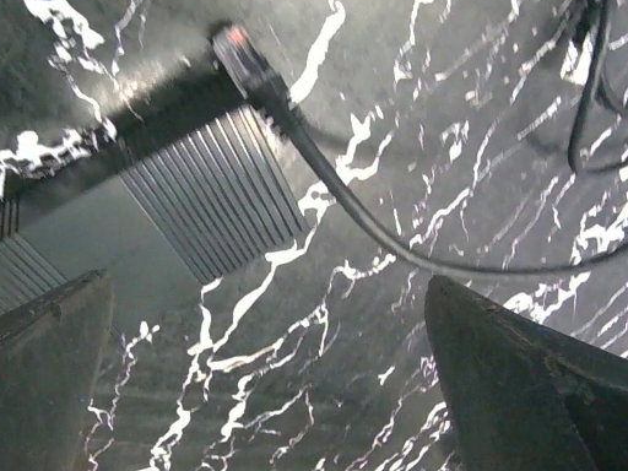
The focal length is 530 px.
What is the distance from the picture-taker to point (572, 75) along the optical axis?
26.4cm

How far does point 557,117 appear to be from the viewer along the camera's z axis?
277 millimetres

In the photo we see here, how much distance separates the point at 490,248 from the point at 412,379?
0.11 metres

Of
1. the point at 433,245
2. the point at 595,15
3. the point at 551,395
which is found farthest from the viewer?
the point at 433,245

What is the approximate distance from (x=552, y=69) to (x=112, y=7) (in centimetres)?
20.0

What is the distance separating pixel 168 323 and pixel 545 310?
0.875ft

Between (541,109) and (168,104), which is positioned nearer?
(168,104)

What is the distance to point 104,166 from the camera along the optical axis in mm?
180

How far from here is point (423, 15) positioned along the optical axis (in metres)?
0.21

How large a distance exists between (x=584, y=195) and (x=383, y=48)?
0.589 feet

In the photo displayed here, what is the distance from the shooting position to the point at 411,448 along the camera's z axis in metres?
0.43

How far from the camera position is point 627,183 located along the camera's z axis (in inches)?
13.16

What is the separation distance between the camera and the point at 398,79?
0.23 m

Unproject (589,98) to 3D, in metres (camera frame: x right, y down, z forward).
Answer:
(0.128, -0.064, 0.254)

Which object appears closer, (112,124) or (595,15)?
(112,124)

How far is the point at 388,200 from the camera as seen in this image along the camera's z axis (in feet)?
0.87

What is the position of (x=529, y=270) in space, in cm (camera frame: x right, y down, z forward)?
(13.3, 2.2, 33.9)

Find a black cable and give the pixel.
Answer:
(319,156)
